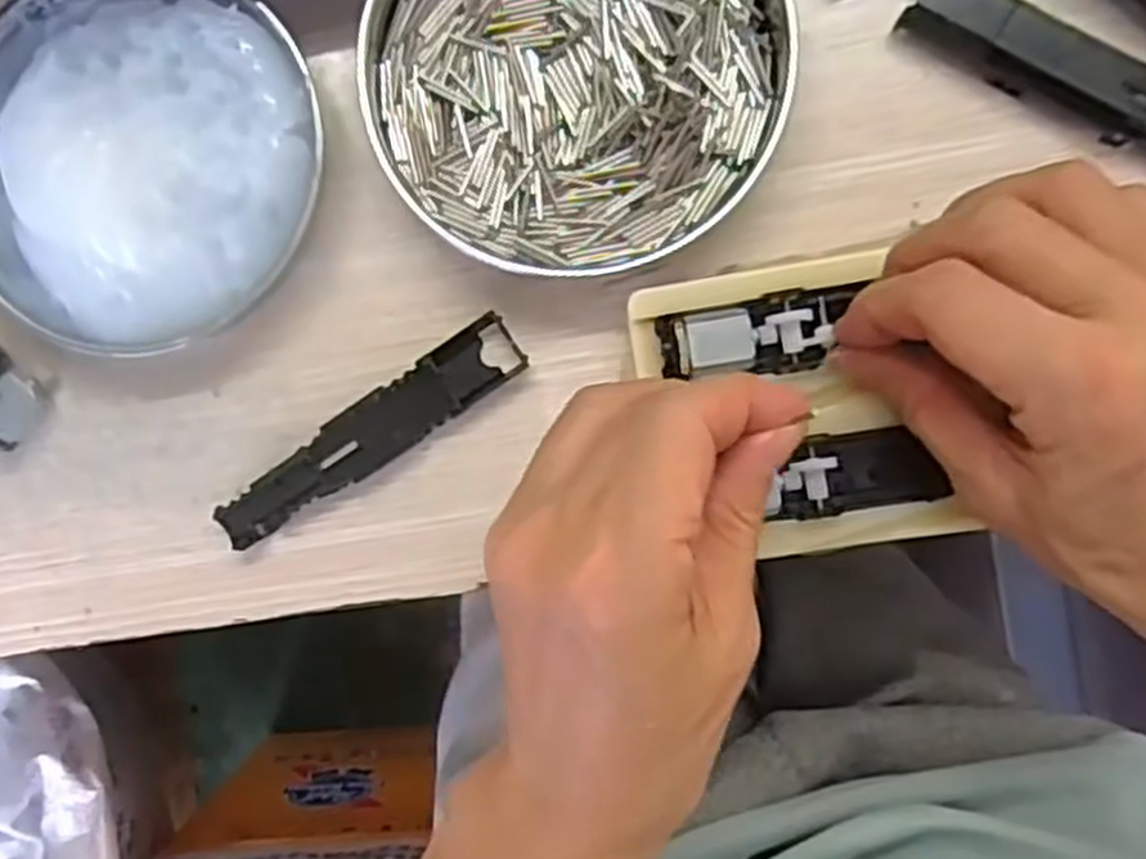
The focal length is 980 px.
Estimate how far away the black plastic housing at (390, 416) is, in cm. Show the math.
Opposite edges: (224, 534), (512, 338)
Real size ≈ 12.0 cm
Apparent size = √((512 − 224)² + (534 − 338)²) = 348 px
Depth = focal length × real size / apparent size = 980 × 12.0 / 348 = 33.8 cm
